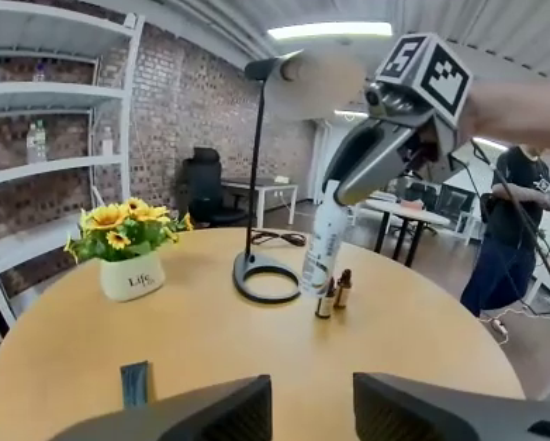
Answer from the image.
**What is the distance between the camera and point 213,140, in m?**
Maybe 2.932 m.

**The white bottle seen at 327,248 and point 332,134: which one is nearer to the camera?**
I'd say the white bottle seen at 327,248.

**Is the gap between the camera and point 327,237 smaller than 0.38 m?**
yep

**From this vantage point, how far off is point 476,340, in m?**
0.266 m from the camera.

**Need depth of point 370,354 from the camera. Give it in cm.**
Looks like 26.3 cm.

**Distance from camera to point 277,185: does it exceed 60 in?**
yep

